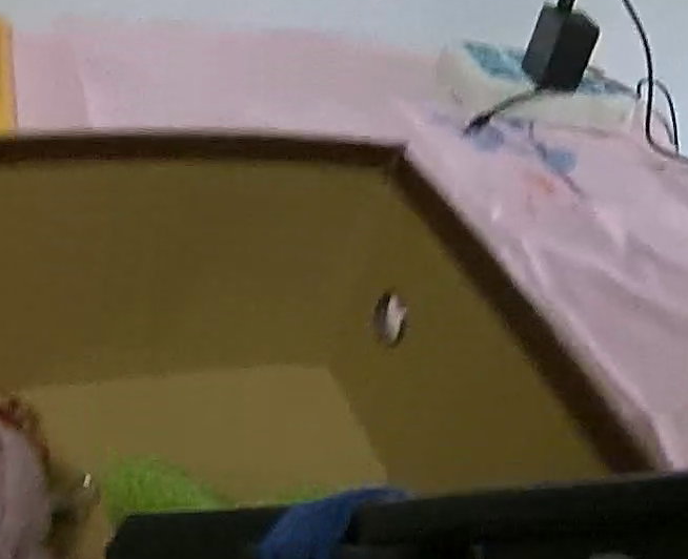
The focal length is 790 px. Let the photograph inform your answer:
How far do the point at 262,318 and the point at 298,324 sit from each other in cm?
1.6

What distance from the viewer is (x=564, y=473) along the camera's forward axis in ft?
0.657

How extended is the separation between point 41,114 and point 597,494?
1.478 feet

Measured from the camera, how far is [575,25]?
56.9 centimetres

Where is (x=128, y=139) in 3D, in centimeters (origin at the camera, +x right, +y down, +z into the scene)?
(-6.7, -4.6, 23.9)

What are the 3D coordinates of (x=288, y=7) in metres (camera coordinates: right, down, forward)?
(-0.046, -0.228, 0.625)

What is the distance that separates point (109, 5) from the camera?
56.7 cm

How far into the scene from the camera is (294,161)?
0.869ft

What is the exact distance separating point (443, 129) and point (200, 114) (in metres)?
0.176

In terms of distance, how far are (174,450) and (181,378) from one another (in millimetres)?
35

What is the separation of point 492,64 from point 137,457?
1.535 ft

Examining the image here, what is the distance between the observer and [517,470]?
21.9 centimetres

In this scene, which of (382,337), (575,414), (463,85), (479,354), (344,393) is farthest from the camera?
(463,85)

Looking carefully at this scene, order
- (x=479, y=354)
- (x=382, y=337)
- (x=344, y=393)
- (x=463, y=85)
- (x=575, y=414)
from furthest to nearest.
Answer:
(x=463, y=85)
(x=344, y=393)
(x=382, y=337)
(x=479, y=354)
(x=575, y=414)

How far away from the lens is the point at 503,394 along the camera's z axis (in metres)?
0.225

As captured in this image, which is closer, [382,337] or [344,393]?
[382,337]

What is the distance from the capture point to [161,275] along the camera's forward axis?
0.894 ft

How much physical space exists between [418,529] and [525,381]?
154mm

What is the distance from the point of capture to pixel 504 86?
60.1 centimetres

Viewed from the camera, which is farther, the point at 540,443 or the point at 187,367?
the point at 187,367

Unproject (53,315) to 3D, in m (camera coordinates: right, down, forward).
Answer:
(-0.103, 0.011, 0.264)

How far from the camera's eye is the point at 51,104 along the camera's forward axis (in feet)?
1.495

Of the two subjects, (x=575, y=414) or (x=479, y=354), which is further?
(x=479, y=354)
